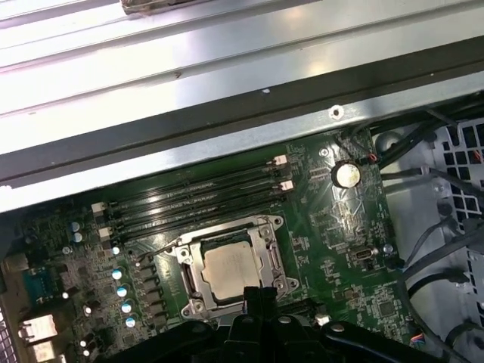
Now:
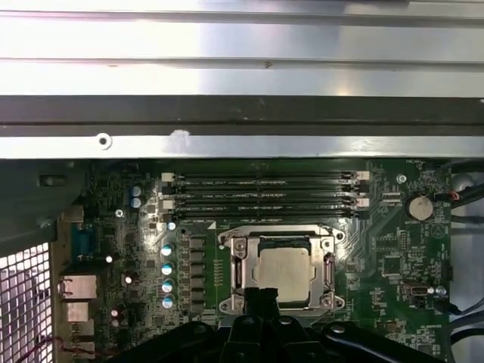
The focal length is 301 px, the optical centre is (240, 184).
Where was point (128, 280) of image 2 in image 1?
[88, 310]
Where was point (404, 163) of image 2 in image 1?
[323, 137]
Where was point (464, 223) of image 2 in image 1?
[400, 178]
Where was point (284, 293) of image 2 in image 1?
[237, 287]
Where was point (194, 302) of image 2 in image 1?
[157, 315]
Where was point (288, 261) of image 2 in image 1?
[233, 256]
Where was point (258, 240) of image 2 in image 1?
[199, 244]
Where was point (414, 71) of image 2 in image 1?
[318, 45]
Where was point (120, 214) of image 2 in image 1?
[67, 251]
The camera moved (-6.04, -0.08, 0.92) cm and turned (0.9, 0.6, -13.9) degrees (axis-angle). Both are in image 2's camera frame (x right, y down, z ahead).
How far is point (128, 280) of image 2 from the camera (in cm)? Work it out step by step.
In image 1: (88, 310)
Lens distortion: small
Corrected for the turn = (88, 310) rotated by (-0.9, -0.6, 13.9) degrees = (56, 275)
Disparity in x = 56 − 128 = -72 px
Pixels from centre = 56 − 240 = -184 px
Depth = (focal length × move right − pixels from centre × move ahead) ÷ disparity = (301 × (-6.04) − (-184) × 0.92) ÷ (-72) = (-1818.04 − (-169.28)) ÷ (-72) = -1648.76 ÷ (-72) = 22.9 cm
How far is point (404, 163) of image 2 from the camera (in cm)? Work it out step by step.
In image 1: (323, 137)
Lens distortion: small
Corrected for the turn = (323, 137) rotated by (-0.9, -0.6, 13.9) degrees = (328, 163)
Disparity in x = 328 − 404 = -76 px
Pixels from centre = 328 − 240 = 88 px
Depth = (focal length × move right − pixels from centre × move ahead) ÷ disparity = (301 × (-6.04) − 88 × 0.92) ÷ (-76) = (-1818.04 − 80.96) ÷ (-76) = -1899 ÷ (-76) = 25.0 cm
